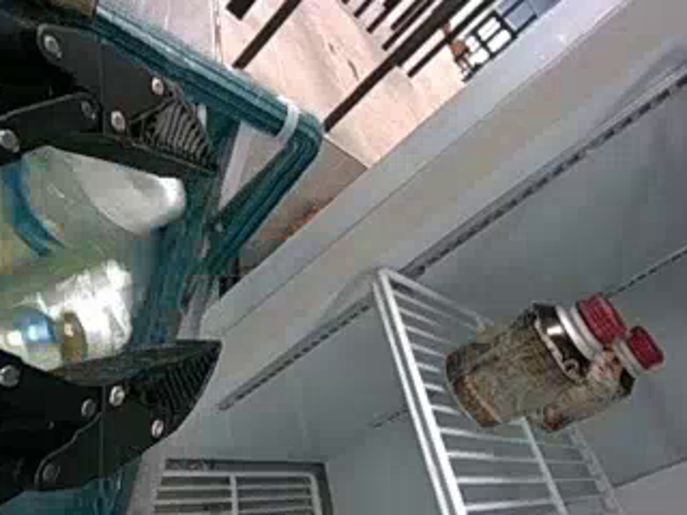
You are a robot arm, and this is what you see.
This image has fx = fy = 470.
Prompt: Find the distance between point column 509, row 232 and point column 351, row 316. In centimetres, please. No need to be exact. Say it as you would aloud.
Response: Seventeen centimetres

Prompt: How far into the scene is point column 351, row 316, counting from the camera, in centimetres? No need to be exact. Say it as you would aloud.
Response: Forty-six centimetres

Prompt: Which is nearer in depth, point column 522, row 217 or point column 71, row 430?
Response: Point column 71, row 430

Prompt: Tell me how far it is between point column 451, row 114 and point column 537, row 352. In centimetres, please. No need to be exact. Say it as you would aloud.
Response: Eighteen centimetres

Prompt: What's the distance from my viewpoint to point column 101, row 99, in centimetres? No need to be exact. Say it as you would aloud.
Response: Thirteen centimetres

Prompt: which one is more distant point column 451, row 114 or point column 509, row 232
Response: Point column 509, row 232

Prompt: How far away does point column 537, row 352 sit from the point where this was shot, in centimetres? No need to be exact. Say it as you would aloud.
Response: Thirty-one centimetres

